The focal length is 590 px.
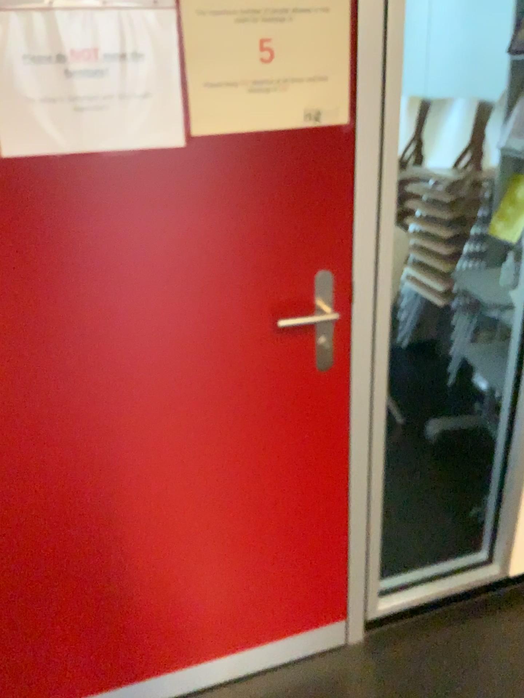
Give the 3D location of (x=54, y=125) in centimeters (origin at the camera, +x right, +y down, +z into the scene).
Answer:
(-34, -35, 97)

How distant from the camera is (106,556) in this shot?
133 cm

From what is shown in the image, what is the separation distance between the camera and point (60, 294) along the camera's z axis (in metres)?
1.08

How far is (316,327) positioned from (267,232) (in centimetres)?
24

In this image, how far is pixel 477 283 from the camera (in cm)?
265

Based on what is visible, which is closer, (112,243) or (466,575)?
(112,243)

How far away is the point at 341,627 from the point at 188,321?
1.04m

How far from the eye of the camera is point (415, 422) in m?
2.75

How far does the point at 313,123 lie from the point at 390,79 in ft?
0.54

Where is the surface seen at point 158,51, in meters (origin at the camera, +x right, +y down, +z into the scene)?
(-0.17, -0.47, 0.97)

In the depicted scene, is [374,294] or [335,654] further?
[335,654]

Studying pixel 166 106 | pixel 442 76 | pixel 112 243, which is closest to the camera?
pixel 166 106

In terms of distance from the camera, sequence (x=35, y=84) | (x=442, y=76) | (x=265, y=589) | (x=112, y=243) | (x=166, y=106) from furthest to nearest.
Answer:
1. (x=442, y=76)
2. (x=265, y=589)
3. (x=112, y=243)
4. (x=166, y=106)
5. (x=35, y=84)

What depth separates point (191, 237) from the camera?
111cm

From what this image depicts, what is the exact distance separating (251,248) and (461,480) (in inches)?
63.7

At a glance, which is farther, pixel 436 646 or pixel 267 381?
pixel 436 646

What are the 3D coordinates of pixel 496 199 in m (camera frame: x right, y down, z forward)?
(1.05, -0.63, 2.64)

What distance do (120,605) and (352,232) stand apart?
1.01m

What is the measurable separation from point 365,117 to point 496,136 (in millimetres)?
1713

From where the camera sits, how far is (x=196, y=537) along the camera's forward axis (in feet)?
4.57

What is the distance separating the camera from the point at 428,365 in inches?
126

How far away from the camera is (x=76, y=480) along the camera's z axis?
1233 millimetres

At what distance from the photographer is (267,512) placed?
1.43 metres
